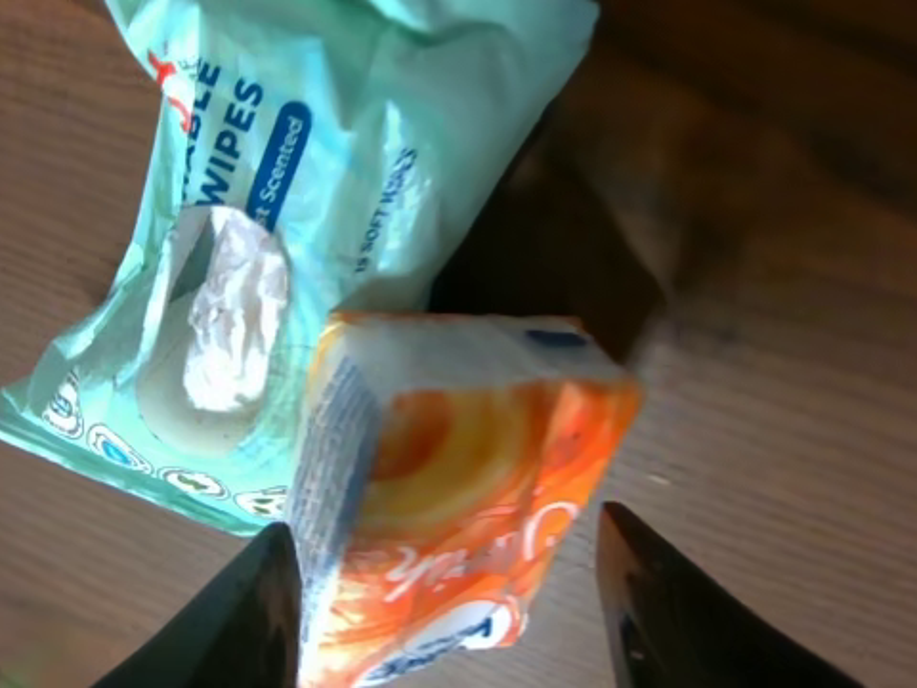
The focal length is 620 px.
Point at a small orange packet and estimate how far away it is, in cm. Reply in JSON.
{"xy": [465, 486], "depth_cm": 9.2}
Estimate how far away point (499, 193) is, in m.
0.115
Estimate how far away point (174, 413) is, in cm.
10.6
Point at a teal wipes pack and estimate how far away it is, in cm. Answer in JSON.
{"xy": [302, 211], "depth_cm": 8.8}
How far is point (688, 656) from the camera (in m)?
0.061
